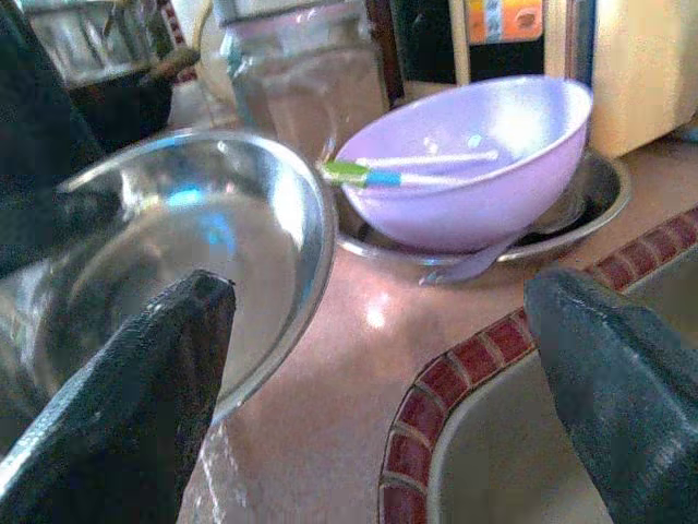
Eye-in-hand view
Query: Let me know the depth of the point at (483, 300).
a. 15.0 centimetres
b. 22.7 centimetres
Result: b. 22.7 centimetres
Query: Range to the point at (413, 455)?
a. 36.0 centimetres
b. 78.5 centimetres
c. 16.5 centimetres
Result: c. 16.5 centimetres
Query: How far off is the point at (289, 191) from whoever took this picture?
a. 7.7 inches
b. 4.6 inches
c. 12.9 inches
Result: a. 7.7 inches
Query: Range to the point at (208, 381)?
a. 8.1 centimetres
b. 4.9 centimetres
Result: a. 8.1 centimetres
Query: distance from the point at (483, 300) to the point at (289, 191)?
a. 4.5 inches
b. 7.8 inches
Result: a. 4.5 inches
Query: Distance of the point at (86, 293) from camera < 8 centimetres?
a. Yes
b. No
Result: b. No
